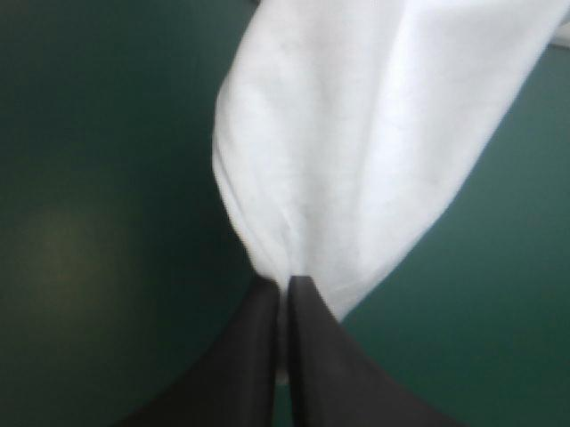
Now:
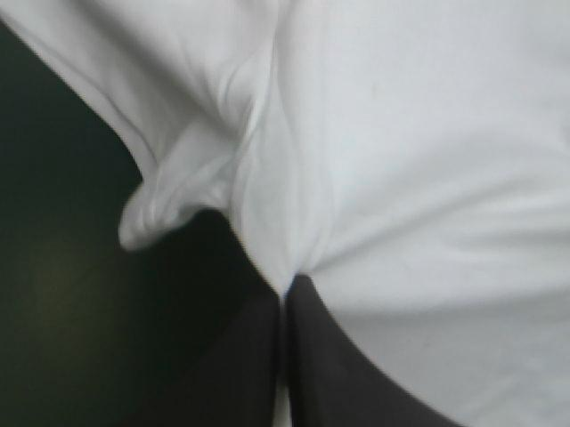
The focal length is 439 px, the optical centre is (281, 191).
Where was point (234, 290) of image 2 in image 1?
[178, 278]
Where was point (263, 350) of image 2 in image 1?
on the gripper
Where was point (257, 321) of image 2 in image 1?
on the gripper
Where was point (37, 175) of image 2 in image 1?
out of view
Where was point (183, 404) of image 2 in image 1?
on the gripper
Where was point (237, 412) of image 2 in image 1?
on the gripper
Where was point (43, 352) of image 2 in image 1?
out of view
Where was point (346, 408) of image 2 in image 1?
on the gripper
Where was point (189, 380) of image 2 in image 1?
on the gripper
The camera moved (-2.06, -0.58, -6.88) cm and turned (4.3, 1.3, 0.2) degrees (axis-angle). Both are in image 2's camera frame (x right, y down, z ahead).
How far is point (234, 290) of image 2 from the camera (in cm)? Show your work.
Same point in image 1: (178, 278)
Lens distortion: small
With the camera's turn undone = (178, 278) rotated by (-4.3, -1.3, -0.2) degrees = (166, 314)
Parallax in x = 166 - 234 = -68 px
Pixels from centre = 166 - 281 = -115 px
Depth = (focal length * move right - pixels from centre * move ahead) / parallax = (439 * (-2.06) - (-115) * (-6.88)) / (-68) = (-904.34 - 791.2) / (-68) = -1695.54 / (-68) = 24.9 cm
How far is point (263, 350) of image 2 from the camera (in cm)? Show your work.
Same point in image 1: it moves with the camera, so can't triangulate
Depth: about 8.1 cm
